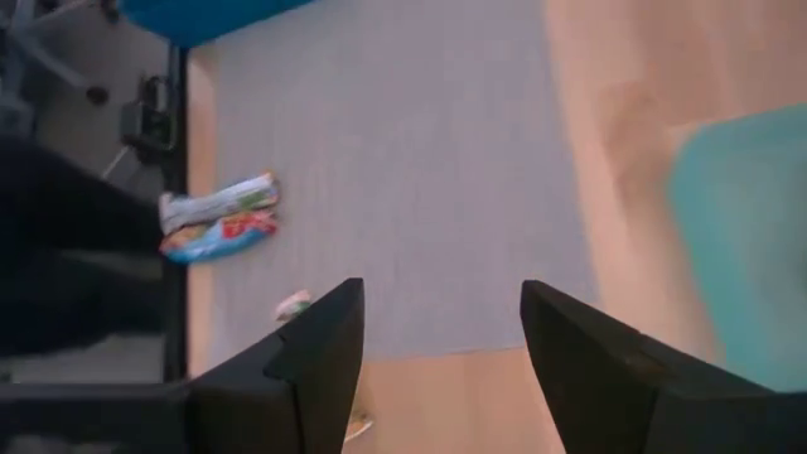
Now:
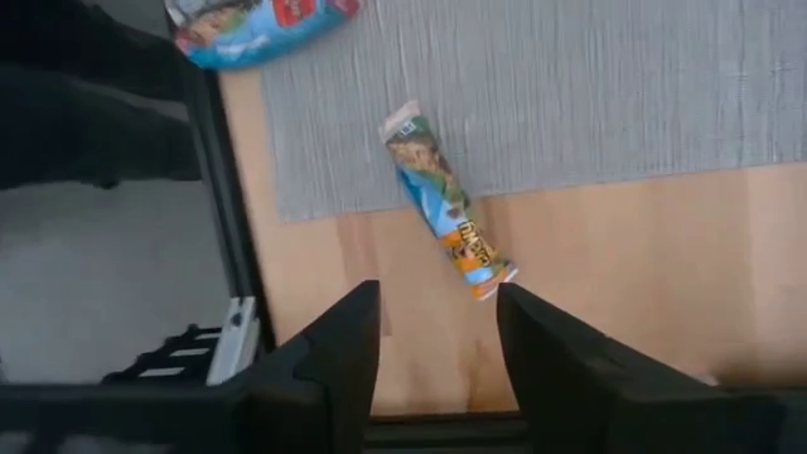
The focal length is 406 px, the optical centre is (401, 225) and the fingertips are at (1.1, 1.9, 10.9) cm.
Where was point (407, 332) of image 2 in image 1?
out of view
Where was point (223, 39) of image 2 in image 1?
[191, 244]
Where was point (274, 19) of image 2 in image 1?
[222, 234]
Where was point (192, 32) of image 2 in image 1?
[172, 239]
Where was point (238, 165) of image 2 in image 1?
[187, 321]
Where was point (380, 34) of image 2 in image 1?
[286, 248]
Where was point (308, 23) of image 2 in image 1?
[241, 237]
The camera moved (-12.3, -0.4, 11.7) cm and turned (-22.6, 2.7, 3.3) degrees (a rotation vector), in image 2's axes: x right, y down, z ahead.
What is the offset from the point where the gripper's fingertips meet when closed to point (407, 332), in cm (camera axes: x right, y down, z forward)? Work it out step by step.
Same point in image 1: out of view, so can't triangulate
Depth by eye: about 29.7 cm
Right of the camera = (x - centre x) * depth / focal length = (407 - 401) * 29.7 / 406 = 0.4 cm
Down from the camera = (y - centre y) * depth / focal length = (332 - 225) * 29.7 / 406 = 7.8 cm
From the fingertips = (right, down, depth) - fingertips = (0.4, 7.8, 29.7) - (1.1, 1.9, 10.9) = (-0.7, 5.9, 18.8) cm
Between the fingers? no
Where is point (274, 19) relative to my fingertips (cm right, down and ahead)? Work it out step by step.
Same point in image 1: (222, 234)
Lens distortion: small
With the camera's turn undone = (222, 234) rotated by (22.6, -2.7, -3.3) degrees = (181, 77)
Parallax in x = 181 - 274 = -93 px
Pixels from centre = 181 - 401 = -220 px
Depth = (focal length * move right - pixels from centre * move ahead) / parallax = (406 * (-12.3) - (-220) * 11.7) / (-93) = (-4993.8 - (-2574)) / (-93) = -2419.8 / (-93) = 26.0 cm
Right of the camera = (x - centre x) * depth / focal length = (274 - 401) * 26.0 / 406 = -8.1 cm
Down from the camera = (y - centre y) * depth / focal length = (19 - 225) * 26.0 / 406 = -13.2 cm
From the fingertips = (right, down, depth) - fingertips = (-8.1, -13.2, 26.0) - (1.1, 1.9, 10.9) = (-9.2, -15.1, 15.1) cm
Between the fingers? no
